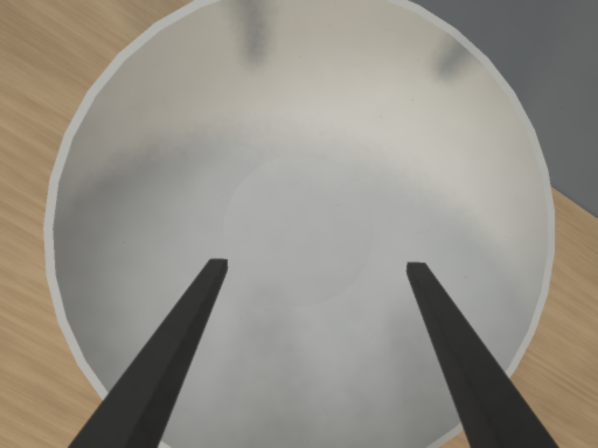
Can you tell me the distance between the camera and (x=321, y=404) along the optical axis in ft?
0.605

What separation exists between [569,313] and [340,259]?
135 millimetres

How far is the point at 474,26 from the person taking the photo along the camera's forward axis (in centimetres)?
21.2

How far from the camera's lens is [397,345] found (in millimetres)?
194

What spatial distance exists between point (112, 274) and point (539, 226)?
173 mm

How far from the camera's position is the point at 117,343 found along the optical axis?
15.9cm

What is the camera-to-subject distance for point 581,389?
0.228 meters

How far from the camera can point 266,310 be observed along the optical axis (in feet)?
0.661

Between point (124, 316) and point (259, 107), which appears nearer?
point (124, 316)

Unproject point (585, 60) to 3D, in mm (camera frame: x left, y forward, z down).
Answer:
(-156, 220, -89)

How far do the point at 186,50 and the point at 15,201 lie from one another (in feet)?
0.366

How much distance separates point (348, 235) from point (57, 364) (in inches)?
6.11

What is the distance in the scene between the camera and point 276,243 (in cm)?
20.1

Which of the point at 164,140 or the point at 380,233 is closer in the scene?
the point at 164,140

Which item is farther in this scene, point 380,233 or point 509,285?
point 380,233

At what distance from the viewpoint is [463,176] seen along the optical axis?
0.613ft

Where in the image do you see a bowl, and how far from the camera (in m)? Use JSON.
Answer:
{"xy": [300, 217], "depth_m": 0.202}

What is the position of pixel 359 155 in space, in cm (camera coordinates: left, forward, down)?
(-3.0, 20.2, -3.4)
